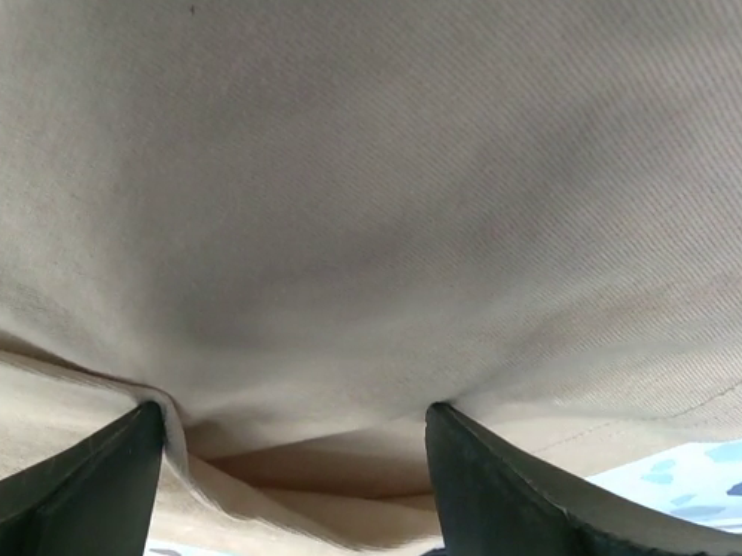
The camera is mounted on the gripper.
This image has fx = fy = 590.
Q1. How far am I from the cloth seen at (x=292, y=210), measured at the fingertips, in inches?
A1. 2.8 in

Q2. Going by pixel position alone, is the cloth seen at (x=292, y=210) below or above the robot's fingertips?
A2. above

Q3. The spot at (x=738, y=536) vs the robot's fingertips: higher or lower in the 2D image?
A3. lower

